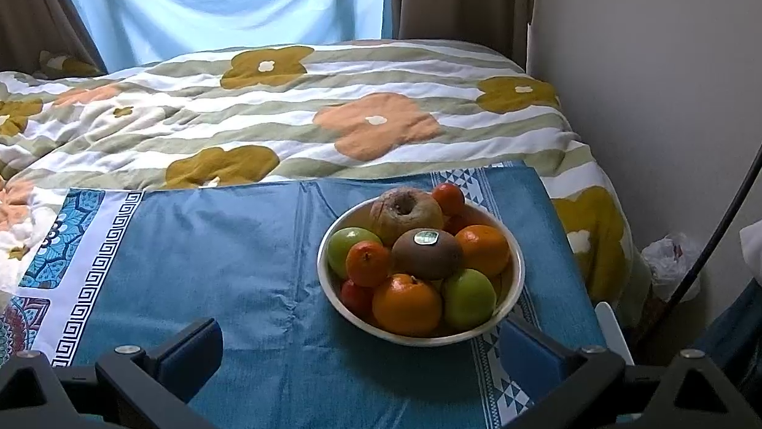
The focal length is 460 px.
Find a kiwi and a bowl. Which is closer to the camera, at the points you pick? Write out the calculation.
Kiwi: pixel (428, 254), depth ≈ 39.0 cm
Bowl: pixel (475, 217), depth ≈ 49.2 cm
Depths: 39.0 < 49.2
Answer: kiwi
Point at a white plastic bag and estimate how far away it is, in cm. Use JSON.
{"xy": [670, 256], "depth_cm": 81.3}
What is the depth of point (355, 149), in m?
0.998
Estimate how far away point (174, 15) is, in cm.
159.4
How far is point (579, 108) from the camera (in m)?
1.249
